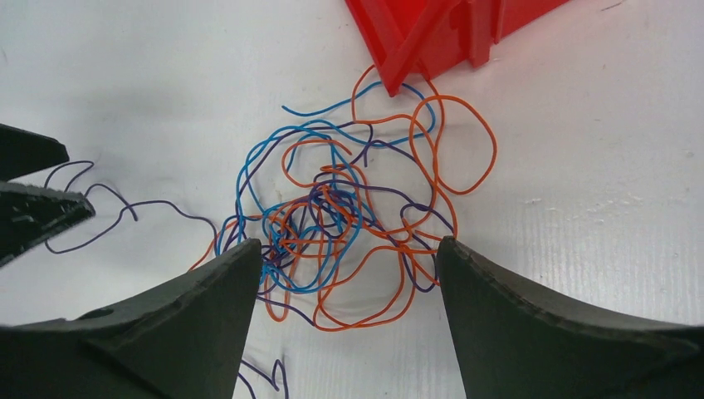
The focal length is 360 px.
In camera coordinates, the surface at <158, 381> has a depth of 2.8in.
Comparing the surface at <283, 169> with the surface at <392, 331>, the object at greater depth is the surface at <283, 169>.
The camera is separated from the surface at <312, 263> by 9.5in.
The distance from the surface at <312, 263> to the surface at <158, 381> is 6.7in.
The z-distance from the camera to the surface at <490, 247> is 8.1in.
The z-distance from the camera to the surface at <130, 150> is 12.2in.
The estimated depth of the surface at <198, 312> from the camera is 3.5in.
